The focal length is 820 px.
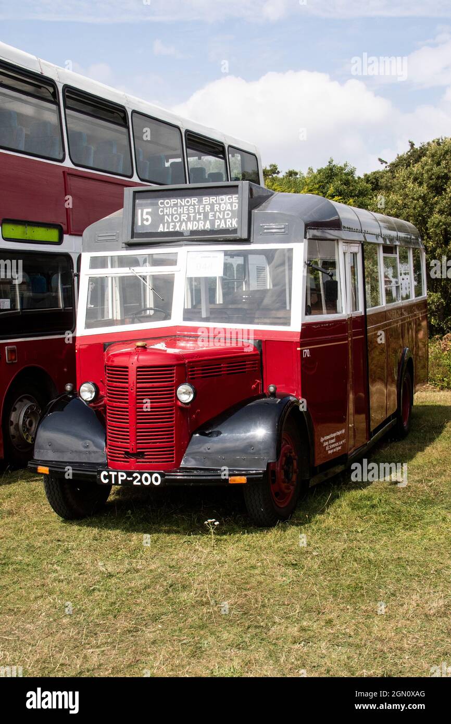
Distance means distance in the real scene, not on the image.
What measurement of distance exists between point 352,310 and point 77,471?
10.8 feet

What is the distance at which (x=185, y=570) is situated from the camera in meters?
5.66

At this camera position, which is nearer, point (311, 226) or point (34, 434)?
point (311, 226)

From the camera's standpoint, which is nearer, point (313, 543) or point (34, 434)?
point (313, 543)

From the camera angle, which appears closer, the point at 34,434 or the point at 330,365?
the point at 330,365

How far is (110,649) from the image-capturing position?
4.42 metres

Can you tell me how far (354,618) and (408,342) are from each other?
23.0 ft

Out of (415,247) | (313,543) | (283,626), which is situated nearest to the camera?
(283,626)

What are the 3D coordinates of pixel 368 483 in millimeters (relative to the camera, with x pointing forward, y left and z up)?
(8125, -1425, -1212)

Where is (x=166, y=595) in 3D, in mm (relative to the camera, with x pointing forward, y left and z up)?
(5215, 378, -1494)

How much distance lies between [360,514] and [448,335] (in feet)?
60.4

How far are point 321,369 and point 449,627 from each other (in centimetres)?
312

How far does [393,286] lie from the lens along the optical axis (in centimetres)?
1030

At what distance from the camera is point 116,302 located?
7.47 m

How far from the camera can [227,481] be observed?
615 centimetres

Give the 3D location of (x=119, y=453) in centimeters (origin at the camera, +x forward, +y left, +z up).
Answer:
(640, 83, -72)

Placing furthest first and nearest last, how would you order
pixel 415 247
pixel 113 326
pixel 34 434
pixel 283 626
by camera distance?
pixel 415 247 > pixel 34 434 > pixel 113 326 > pixel 283 626

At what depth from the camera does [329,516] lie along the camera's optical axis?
22.2 ft

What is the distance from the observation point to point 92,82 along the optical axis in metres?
10.8

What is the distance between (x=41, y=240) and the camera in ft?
32.6

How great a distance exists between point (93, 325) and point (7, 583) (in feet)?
8.99

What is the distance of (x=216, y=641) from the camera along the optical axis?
4.50m
